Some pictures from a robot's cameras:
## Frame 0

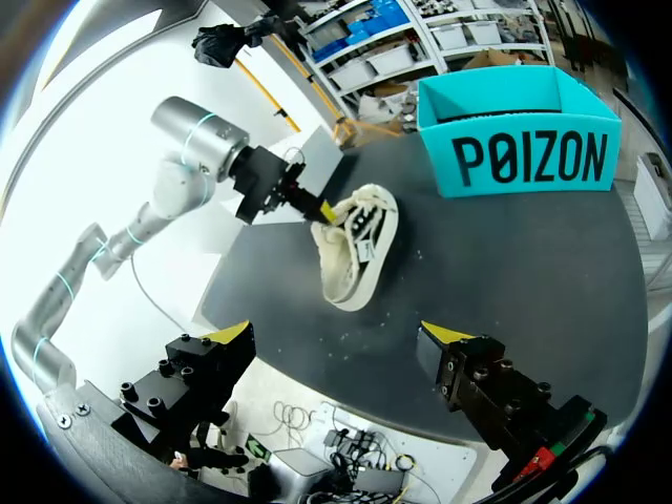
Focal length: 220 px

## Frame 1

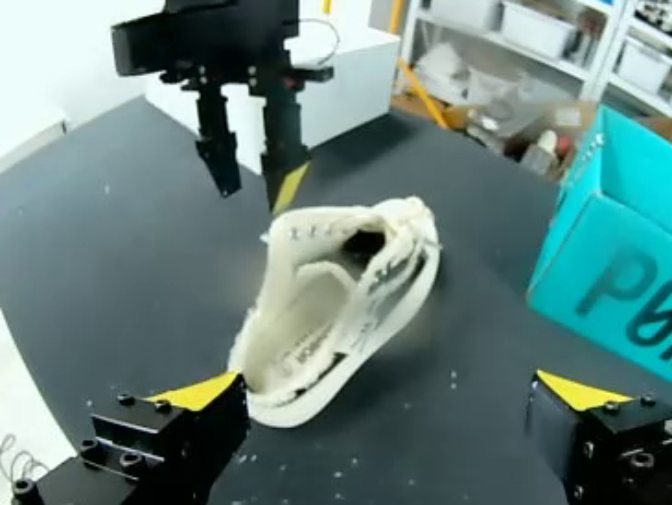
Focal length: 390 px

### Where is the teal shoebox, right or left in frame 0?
right

